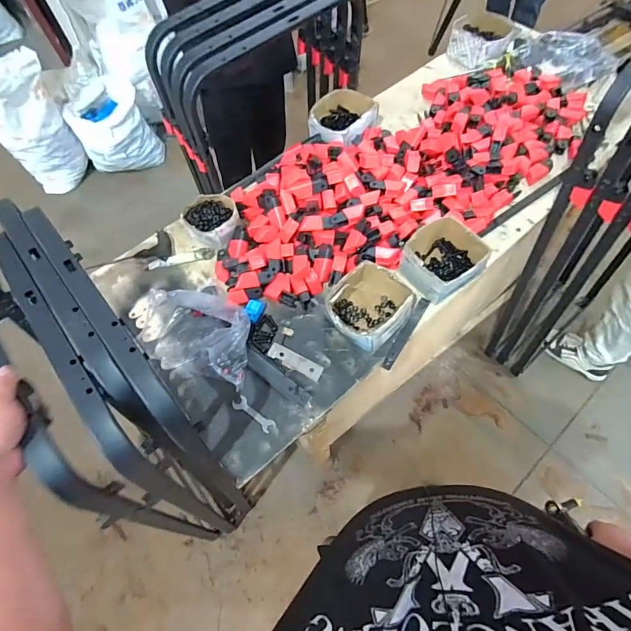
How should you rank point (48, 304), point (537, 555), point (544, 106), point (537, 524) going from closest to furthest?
1. point (537, 555)
2. point (537, 524)
3. point (48, 304)
4. point (544, 106)

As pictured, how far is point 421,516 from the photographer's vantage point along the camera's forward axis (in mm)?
379

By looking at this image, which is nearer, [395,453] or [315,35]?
[315,35]

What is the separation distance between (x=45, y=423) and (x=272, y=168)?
77.1 cm

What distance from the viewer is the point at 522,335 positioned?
1.415 m

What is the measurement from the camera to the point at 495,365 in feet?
5.102

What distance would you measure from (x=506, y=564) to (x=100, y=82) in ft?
8.970

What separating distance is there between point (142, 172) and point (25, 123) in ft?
1.831

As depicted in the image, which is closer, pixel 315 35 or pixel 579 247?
pixel 579 247

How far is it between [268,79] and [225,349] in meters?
1.159

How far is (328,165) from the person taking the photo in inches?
37.41

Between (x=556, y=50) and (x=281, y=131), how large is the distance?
101.5cm

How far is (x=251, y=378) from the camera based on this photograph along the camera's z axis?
2.592 ft

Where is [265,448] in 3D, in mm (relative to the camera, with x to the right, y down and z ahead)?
(-94, 252, 733)

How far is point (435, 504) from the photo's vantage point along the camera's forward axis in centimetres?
39.4

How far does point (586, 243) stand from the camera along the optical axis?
0.991 m

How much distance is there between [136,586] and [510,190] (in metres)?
1.679

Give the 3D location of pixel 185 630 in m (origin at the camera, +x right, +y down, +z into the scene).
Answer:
(-0.420, 1.017, 1.250)

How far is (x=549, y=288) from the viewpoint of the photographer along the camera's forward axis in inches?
46.40

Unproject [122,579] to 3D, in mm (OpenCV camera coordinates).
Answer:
(-654, 896, 1313)

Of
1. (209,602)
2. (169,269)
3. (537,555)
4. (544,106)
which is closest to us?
(537,555)

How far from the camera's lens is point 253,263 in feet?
2.800
